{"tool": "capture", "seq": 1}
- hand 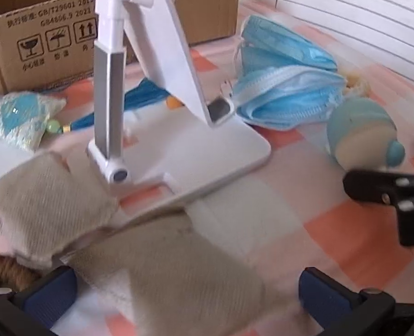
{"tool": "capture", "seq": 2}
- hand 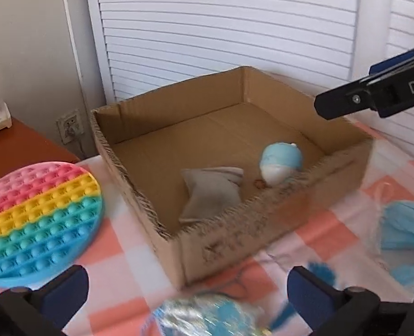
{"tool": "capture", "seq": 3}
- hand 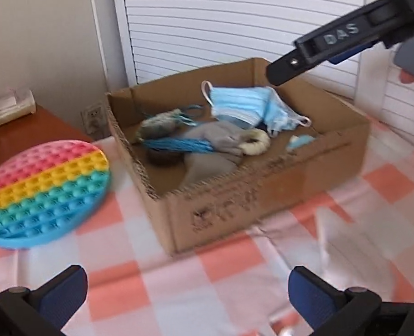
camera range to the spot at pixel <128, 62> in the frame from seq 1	12 inches
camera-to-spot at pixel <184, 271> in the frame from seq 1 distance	6 inches
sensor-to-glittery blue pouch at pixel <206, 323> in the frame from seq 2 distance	10 inches
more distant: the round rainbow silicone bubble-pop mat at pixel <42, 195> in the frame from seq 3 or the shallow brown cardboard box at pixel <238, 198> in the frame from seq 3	The round rainbow silicone bubble-pop mat
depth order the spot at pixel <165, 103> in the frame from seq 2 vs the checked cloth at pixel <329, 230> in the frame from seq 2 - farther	The spot at pixel <165, 103> in the frame from seq 2
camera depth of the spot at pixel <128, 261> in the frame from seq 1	6 inches
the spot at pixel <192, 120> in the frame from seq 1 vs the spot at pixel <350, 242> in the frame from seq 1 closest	The spot at pixel <350, 242> in the frame from seq 1
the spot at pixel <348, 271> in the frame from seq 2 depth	12 inches
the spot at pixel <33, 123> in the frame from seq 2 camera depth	35 inches
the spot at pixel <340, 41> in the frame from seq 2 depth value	20 inches
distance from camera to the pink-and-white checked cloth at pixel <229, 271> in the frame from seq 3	12 inches
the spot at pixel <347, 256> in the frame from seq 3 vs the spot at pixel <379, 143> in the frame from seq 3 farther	The spot at pixel <379, 143> in the frame from seq 3
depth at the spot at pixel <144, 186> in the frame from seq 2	15 inches
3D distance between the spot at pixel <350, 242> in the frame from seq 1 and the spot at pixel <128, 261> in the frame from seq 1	5 inches
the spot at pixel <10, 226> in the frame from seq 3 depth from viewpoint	13 inches
